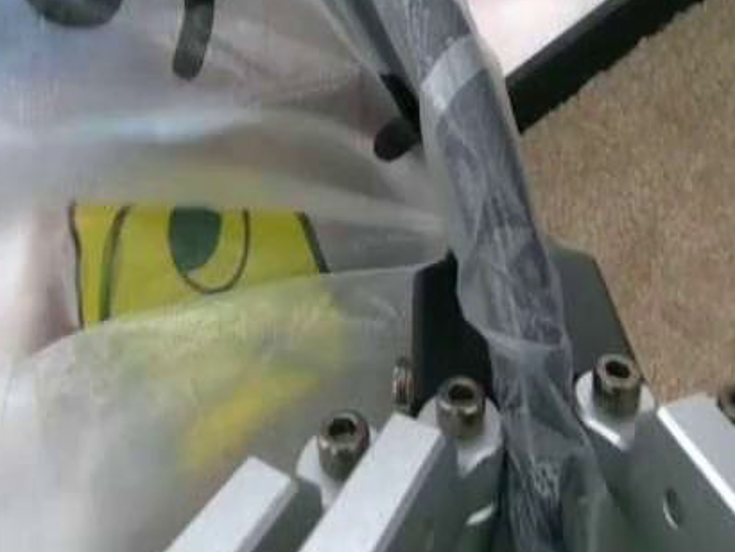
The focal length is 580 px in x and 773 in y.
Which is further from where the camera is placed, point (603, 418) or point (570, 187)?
point (570, 187)

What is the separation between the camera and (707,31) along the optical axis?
0.438 metres

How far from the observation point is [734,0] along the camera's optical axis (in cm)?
43.4

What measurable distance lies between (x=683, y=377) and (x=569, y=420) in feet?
1.115

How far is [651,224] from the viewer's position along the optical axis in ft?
1.361

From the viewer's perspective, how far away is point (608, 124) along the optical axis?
18.14 inches

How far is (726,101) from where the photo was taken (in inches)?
16.26

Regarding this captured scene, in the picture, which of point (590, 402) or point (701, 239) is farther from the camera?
point (701, 239)

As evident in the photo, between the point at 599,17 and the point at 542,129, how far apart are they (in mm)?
85

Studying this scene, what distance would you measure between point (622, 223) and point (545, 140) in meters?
0.095

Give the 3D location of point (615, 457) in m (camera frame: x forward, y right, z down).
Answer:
(0.081, 0.036, 0.020)

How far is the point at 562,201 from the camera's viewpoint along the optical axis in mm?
463

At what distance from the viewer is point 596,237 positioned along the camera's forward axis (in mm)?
437

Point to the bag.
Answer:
(479, 181)

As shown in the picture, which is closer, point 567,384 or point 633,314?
point 567,384

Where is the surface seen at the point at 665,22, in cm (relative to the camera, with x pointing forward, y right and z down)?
(45.6, 25.1, -16.0)

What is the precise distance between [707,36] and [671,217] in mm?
127

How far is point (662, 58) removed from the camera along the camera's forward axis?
17.86 inches
